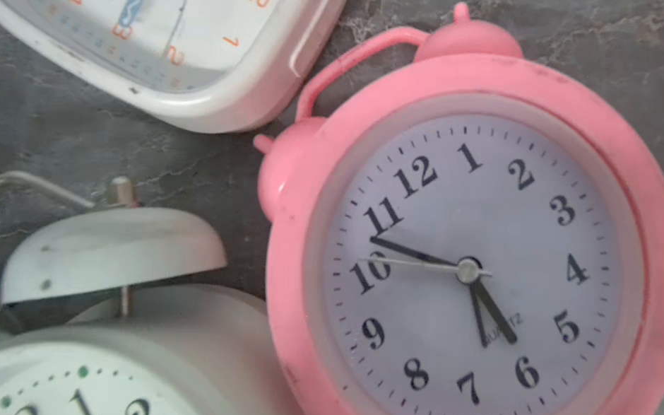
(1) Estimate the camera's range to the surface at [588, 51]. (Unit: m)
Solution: 0.144m.
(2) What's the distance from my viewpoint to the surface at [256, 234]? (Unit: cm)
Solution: 17.1cm.
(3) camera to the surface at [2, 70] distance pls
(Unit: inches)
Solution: 8.0in.
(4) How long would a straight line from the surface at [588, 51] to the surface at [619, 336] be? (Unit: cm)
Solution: 9.0cm.
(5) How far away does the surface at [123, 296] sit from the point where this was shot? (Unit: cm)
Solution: 13.9cm.
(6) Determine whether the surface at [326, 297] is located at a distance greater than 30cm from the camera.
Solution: Nope.
